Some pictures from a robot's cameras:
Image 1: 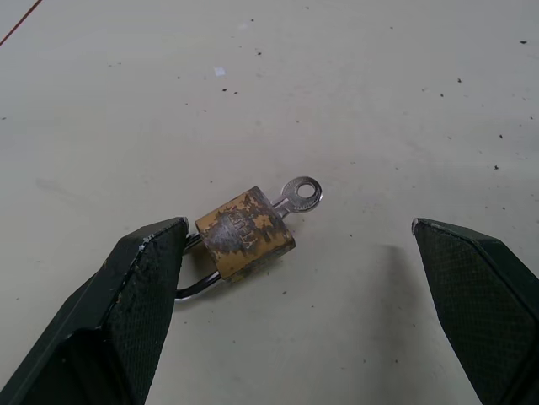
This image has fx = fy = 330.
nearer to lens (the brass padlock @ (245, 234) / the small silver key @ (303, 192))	The brass padlock.
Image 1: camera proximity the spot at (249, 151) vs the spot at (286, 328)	The spot at (286, 328).
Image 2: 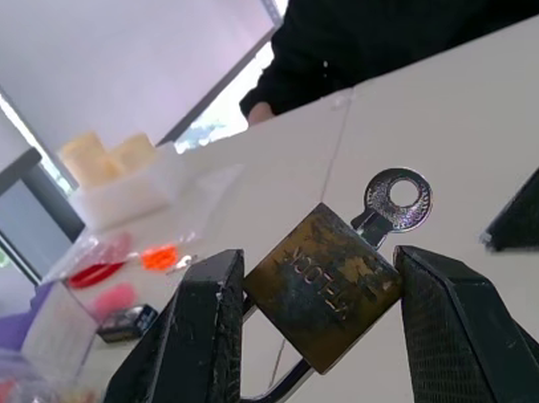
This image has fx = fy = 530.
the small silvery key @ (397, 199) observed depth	0.110 meters.
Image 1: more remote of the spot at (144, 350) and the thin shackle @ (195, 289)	The thin shackle @ (195, 289).
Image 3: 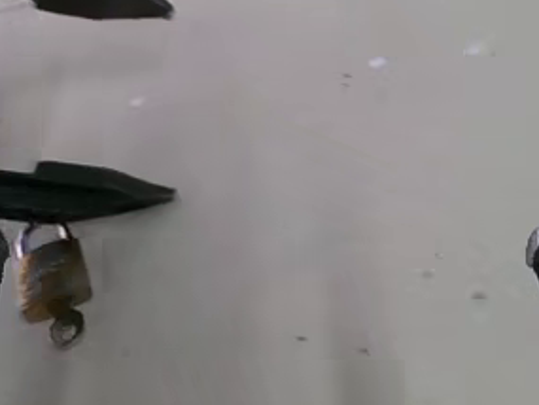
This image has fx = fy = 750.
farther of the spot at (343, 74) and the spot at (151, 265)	The spot at (343, 74).
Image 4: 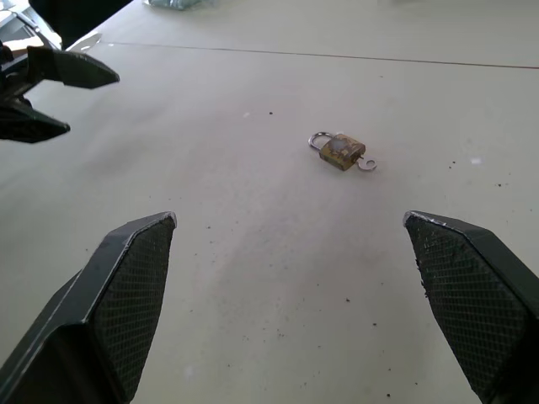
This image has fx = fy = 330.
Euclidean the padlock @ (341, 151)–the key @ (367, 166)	0.021 meters.
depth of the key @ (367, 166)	0.214 meters.
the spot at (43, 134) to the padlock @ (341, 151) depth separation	0.046 meters.
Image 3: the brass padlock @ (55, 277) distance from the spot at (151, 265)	0.031 meters.
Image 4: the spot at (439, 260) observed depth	0.083 meters.
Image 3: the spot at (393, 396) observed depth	0.188 meters.
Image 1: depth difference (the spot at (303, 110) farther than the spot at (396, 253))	0.027 meters.
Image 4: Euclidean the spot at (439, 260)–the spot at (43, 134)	0.304 meters.
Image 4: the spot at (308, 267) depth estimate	0.186 meters.
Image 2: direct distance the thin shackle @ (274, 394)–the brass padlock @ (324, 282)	0.028 meters.
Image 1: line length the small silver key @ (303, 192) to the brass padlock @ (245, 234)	0.030 meters.
